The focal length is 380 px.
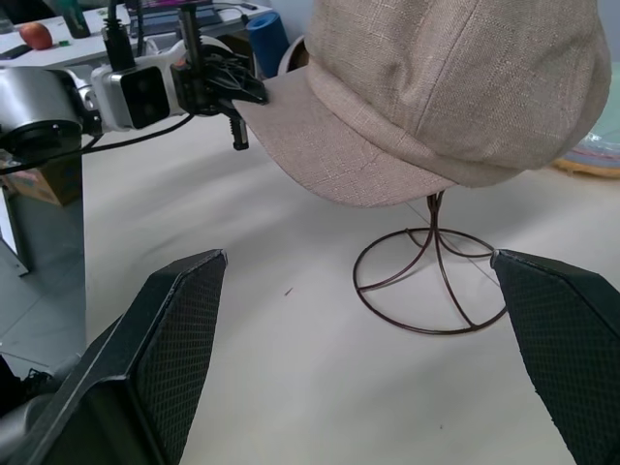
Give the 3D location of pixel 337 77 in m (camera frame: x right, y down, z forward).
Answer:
(0.022, -0.102, 0.252)

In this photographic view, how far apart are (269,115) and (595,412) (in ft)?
0.810

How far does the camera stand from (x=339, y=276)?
399 millimetres

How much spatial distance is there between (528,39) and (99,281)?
0.444 meters

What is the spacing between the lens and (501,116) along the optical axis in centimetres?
20.4

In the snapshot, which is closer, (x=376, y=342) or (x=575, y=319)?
(x=575, y=319)

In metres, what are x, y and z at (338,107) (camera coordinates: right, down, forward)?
(0.023, -0.084, 0.258)

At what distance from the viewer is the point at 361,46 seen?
0.706ft

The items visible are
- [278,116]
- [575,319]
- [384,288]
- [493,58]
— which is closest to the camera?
[575,319]

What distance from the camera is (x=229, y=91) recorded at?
12.12 inches

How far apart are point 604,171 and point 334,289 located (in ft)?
1.246

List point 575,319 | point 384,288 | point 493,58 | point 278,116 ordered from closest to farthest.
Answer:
point 575,319 < point 493,58 < point 278,116 < point 384,288

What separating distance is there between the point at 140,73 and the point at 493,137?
0.279 metres

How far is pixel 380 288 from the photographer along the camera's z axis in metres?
0.385

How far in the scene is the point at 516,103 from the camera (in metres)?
0.200

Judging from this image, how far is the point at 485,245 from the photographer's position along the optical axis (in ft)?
1.355

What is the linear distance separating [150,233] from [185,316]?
0.439m

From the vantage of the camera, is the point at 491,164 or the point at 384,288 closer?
the point at 491,164

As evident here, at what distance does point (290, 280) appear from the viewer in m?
0.400

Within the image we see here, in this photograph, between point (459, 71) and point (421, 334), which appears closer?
point (459, 71)

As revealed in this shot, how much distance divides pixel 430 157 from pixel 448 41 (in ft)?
0.219

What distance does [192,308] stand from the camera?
0.250 ft

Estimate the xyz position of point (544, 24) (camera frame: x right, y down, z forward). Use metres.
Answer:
(0.117, -0.101, 0.185)
